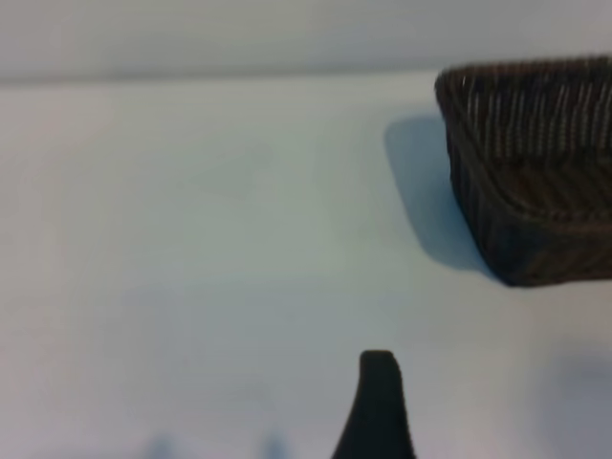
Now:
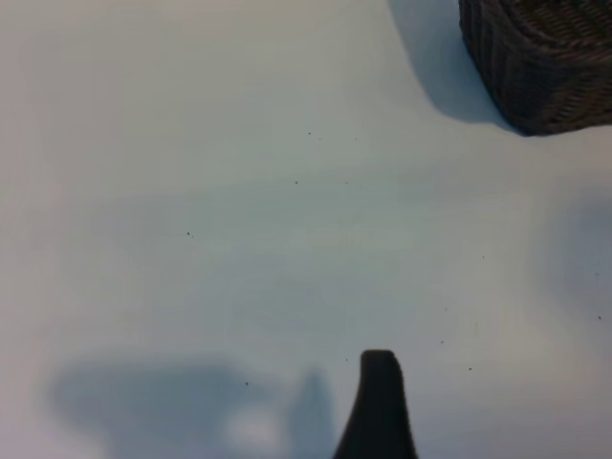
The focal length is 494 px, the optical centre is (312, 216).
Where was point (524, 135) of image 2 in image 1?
[508, 285]
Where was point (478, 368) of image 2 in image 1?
out of view
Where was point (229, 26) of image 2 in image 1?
[239, 159]
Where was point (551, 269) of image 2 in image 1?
[536, 428]
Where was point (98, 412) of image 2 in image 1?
out of view
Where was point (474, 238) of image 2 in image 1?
[462, 390]
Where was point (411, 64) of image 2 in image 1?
[405, 208]
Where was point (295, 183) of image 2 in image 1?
[291, 319]
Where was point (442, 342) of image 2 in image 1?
out of view
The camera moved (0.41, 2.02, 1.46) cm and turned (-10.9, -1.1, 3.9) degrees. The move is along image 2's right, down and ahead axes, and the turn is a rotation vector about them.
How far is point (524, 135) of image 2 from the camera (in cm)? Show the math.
Same point in image 1: (508, 285)
Lens distortion: small
With the camera's turn undone = (508, 285) rotated by (10.9, 1.1, -3.9) degrees = (519, 177)
Disparity in y = 177 − 135 = 42 px
Pixels from centre = 177 − 216 = -39 px
Depth = (focal length × move down − pixels from centre × move ahead) / disparity = (494 × 2.02 − (-39) × 1.46) / 42 = (997.88 − (-56.94)) / 42 = 1054.82 / 42 = 25.1 cm
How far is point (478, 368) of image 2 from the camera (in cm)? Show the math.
Same point in image 1: out of view, so can't triangulate
Depth by eye ≈ 18.6 cm
